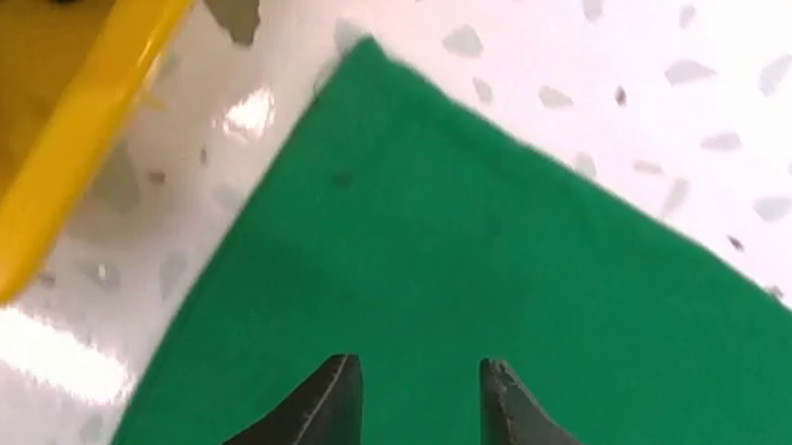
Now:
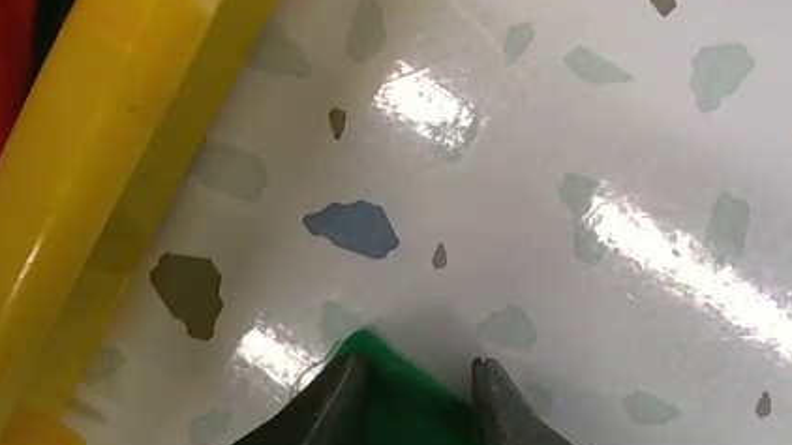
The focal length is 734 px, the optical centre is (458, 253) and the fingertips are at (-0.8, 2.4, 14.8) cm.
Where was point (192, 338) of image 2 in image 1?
[235, 44]
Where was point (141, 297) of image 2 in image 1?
[195, 12]
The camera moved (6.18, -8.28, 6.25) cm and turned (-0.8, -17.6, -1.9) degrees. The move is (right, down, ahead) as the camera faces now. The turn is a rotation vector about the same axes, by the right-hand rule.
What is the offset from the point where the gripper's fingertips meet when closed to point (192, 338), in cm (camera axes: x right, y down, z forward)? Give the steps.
Same point in image 1: (235, 44)
Lens distortion: small
With the camera's turn undone = (235, 44) rotated by (0.8, 17.6, 1.9) degrees = (473, 38)
Shift in y = 38 − 338 = -300 px
Pixels from centre = 38 − 253 = -215 px
Depth = (focal length × move down − pixels from centre × move ahead) / shift = (734 × (-8.28) − (-215) × 6.25) / (-300) = (-6077.52 − (-1343.75)) / (-300) = -4733.77 / (-300) = 15.8 cm
Right of the camera = (x − centre x) × depth / focal length = (192 − 458) × 15.8 / 734 = -5.7 cm
Down from the camera = (y − centre y) × depth / focal length = (338 − 253) × 15.8 / 734 = 1.8 cm
Offset = (right, down, depth) − fingertips = (-5.7, 1.8, 15.8) − (-0.8, 2.4, 14.8) = (-4.9, -0.6, 1.0) cm
If I closed now, would that point be between the fingertips? maybe
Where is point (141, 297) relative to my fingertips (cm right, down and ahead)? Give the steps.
Same point in image 1: (195, 12)
Lens distortion: small
With the camera's turn undone = (195, 12) rotated by (0.8, 17.6, 1.9) degrees = (438, 10)
Shift in x = 438 − 141 = 297 px
Pixels from centre = 438 − 458 = -20 px
Depth = (focal length × move right − pixels from centre × move ahead) / shift = (734 × 6.18 − (-20) × 6.25) / 297 = (4536.12 − (-125)) / 297 = 4661.12 / 297 = 15.7 cm
Right of the camera = (x − centre x) × depth / focal length = (141 − 458) × 15.7 / 734 = -6.8 cm
Down from the camera = (y − centre y) × depth / focal length = (297 − 253) × 15.7 / 734 = 0.9 cm
Offset = (right, down, depth) − fingertips = (-6.8, 0.9, 15.7) − (-0.8, 2.4, 14.8) = (-6.0, -1.5, 0.9) cm
If I closed now, would that point be between the fingertips? no
